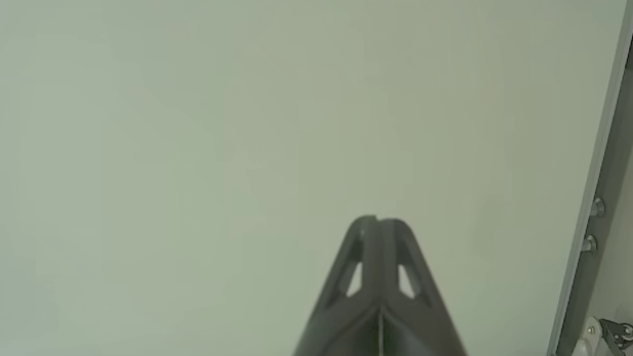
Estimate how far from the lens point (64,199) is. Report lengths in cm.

Close to 87.3 cm.

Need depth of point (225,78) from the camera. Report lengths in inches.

The depth is 30.2 in.

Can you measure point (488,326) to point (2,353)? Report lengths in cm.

~99.2 cm

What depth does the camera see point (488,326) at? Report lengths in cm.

Depth: 100.8 cm.

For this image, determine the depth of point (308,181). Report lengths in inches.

That's 33.5 in.

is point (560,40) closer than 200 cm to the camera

Yes.

